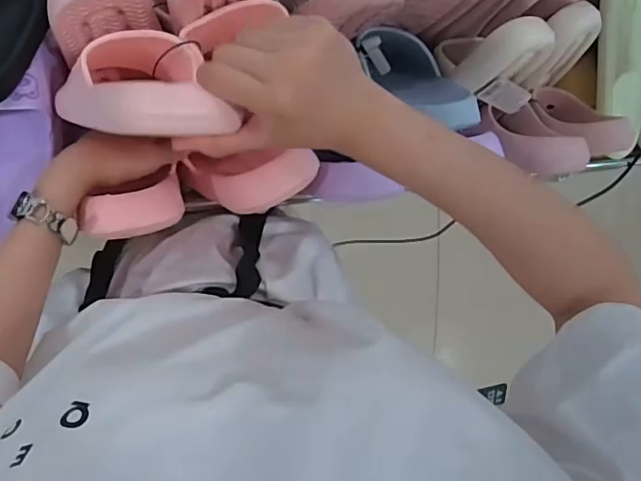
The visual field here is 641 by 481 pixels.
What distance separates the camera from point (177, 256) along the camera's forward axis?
450mm

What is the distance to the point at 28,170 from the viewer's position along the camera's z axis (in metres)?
0.440

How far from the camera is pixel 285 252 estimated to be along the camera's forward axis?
484mm

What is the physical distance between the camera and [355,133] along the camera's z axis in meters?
0.345

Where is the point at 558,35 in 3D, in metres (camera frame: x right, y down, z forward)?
(0.257, -0.188, 0.504)

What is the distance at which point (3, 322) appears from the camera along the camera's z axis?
336 millimetres

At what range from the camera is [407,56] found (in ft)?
1.933

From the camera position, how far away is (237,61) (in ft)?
0.959

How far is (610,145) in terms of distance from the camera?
2.042 ft

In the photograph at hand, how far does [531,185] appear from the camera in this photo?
0.348 meters
